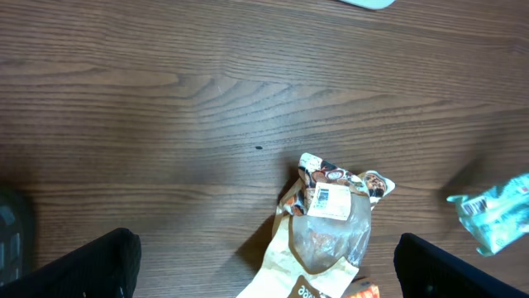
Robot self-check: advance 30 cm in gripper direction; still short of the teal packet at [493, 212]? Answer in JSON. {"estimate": false}
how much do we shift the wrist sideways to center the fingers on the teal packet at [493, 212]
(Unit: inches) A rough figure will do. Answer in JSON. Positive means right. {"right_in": 11}
